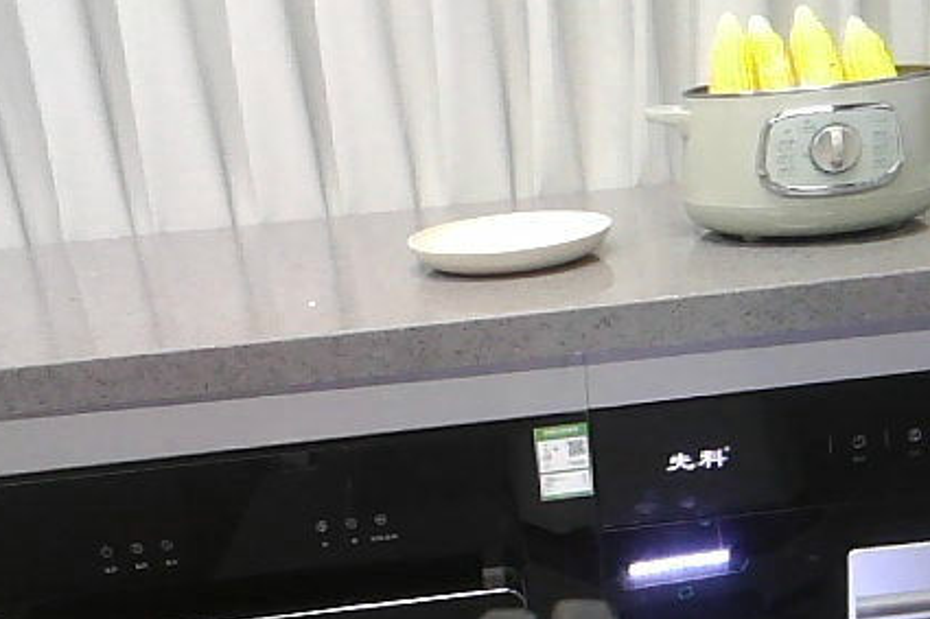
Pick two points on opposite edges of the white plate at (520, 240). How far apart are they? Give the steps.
Actual size ≈ 17.2 cm
Edges: (417, 252), (607, 231)
Size in pixels = √((607 - 417)² + (252 - 231)²) = 191 px
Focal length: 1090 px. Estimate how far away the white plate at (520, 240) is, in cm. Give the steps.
Distance from the camera = focal length · actual size / size in pixels = 1090 · 17.2 / 191 = 98.2 cm
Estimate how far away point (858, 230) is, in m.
0.987
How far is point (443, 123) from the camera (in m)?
1.407
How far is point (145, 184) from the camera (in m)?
1.426
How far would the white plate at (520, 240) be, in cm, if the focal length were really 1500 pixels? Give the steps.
Distance from the camera = focal length · actual size / size in pixels = 1500 · 17.2 / 191 = 135.1 cm
